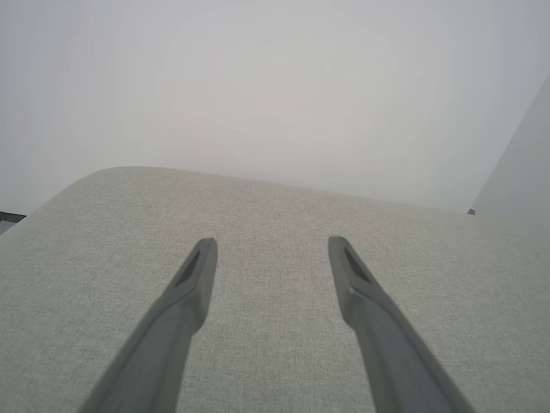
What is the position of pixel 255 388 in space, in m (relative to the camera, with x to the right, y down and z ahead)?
(-0.015, 0.135, 0.210)

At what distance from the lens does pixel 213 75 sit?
637 millimetres

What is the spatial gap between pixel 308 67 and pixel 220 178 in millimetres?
334

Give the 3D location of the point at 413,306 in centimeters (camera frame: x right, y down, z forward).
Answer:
(14.2, 10.2, 28.8)

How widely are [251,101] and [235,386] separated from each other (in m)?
0.60

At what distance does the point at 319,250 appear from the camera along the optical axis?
342mm

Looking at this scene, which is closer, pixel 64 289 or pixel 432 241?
pixel 64 289

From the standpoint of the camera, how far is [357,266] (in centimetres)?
8.8

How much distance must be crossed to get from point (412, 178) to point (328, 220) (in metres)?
0.46

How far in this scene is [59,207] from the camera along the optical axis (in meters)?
0.38

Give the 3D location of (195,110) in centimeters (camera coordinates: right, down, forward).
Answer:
(-19.6, -23.6, 68.1)

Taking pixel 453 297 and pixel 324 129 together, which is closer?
pixel 453 297

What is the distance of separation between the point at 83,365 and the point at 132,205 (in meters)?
0.23

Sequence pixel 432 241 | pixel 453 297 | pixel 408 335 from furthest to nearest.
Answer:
pixel 432 241 → pixel 453 297 → pixel 408 335

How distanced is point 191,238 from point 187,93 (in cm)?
46.3

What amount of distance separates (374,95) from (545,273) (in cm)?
46.6

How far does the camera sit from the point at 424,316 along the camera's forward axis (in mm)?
279

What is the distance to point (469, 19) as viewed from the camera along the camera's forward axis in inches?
21.75

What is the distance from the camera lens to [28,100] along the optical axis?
69.4 cm

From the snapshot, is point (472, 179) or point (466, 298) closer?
point (466, 298)

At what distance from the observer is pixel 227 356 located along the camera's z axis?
0.740ft

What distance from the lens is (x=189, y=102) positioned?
2.205 feet

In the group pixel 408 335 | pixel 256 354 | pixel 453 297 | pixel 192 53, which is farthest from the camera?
pixel 192 53
